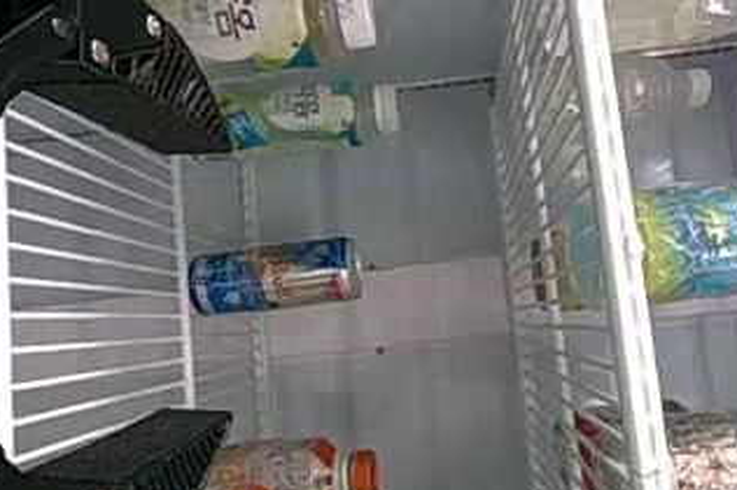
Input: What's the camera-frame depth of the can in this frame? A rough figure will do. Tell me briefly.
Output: Measured from the camera, the can is 39 cm away.
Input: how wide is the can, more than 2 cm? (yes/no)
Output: yes
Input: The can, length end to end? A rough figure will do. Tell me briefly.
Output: The longest measurement of the can is around 14 cm.
